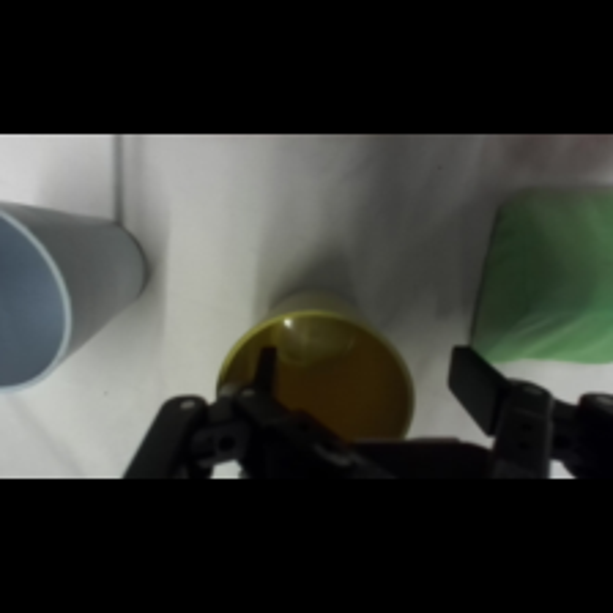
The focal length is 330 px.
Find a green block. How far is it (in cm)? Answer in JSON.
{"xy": [548, 275], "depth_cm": 15.2}
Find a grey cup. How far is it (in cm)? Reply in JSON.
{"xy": [64, 277], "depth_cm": 12.7}
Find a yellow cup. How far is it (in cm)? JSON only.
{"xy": [332, 368], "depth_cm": 20.7}
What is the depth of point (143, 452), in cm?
8.3
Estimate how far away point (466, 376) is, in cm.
13.5
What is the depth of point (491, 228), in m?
0.185
